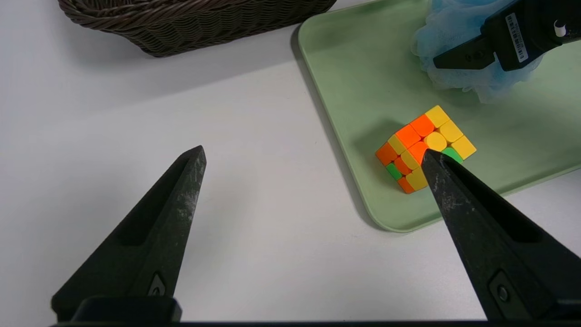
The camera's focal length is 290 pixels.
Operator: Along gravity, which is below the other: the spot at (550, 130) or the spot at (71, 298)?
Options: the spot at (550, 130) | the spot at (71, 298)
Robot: the spot at (550, 130)
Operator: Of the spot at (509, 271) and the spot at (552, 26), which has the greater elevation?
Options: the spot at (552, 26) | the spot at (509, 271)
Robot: the spot at (509, 271)
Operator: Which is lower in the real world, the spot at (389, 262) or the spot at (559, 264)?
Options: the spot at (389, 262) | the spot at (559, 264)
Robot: the spot at (389, 262)
